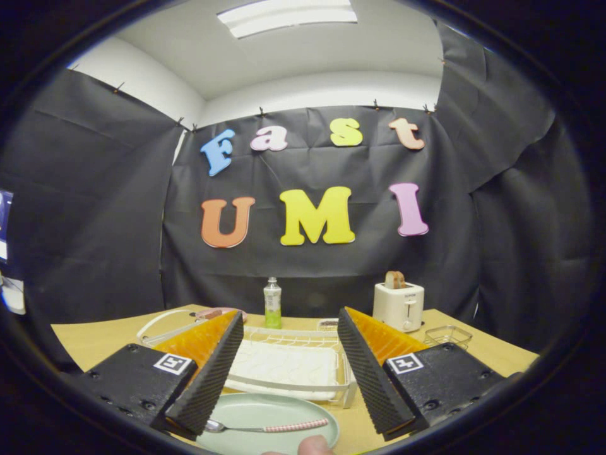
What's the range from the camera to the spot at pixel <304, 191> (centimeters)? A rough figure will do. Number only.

103

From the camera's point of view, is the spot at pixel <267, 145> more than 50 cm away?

yes

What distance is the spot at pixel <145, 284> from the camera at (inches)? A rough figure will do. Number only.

33

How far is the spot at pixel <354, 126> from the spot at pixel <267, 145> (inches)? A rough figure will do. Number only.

22

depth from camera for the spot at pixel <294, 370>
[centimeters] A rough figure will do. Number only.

32

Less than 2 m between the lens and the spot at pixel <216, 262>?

yes

